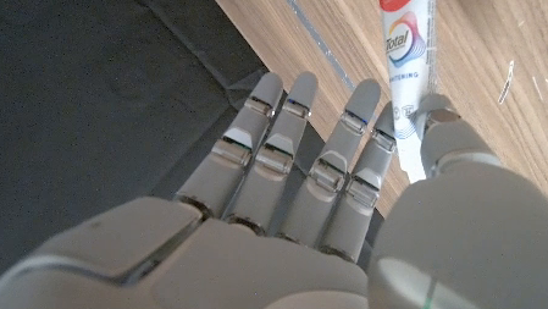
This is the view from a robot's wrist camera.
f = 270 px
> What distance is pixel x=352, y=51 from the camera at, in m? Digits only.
0.309
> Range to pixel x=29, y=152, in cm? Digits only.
56.5
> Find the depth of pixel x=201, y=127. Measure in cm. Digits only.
60.2
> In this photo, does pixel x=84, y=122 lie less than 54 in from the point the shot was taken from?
yes
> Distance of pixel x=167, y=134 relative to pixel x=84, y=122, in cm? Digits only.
13.7
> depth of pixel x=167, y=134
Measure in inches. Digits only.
23.4
